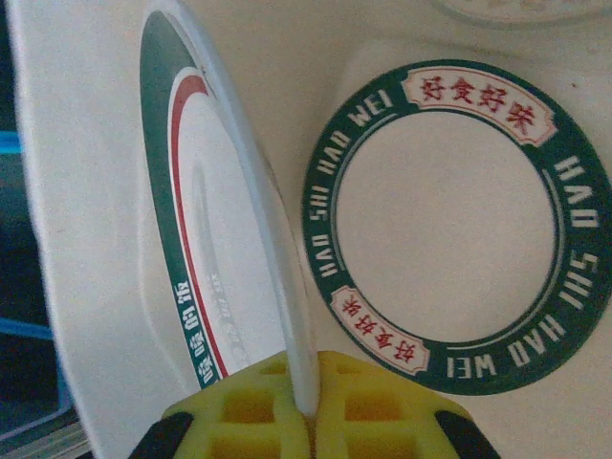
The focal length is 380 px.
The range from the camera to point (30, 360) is 42.2 centimetres.
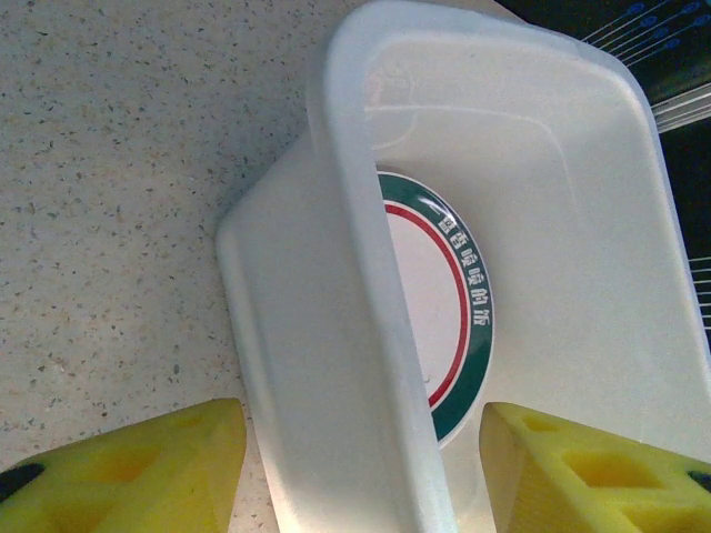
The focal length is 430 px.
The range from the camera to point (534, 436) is 7.2 centimetres.
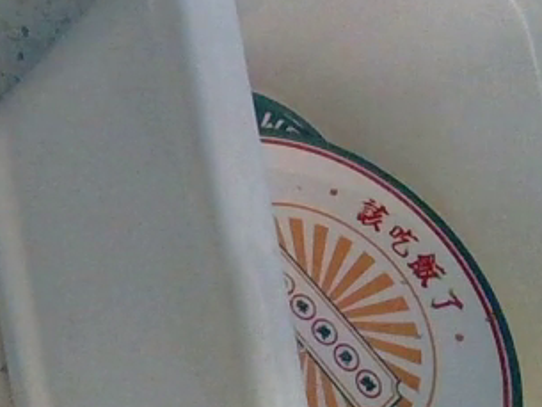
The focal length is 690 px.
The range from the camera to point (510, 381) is 30.4 centimetres.
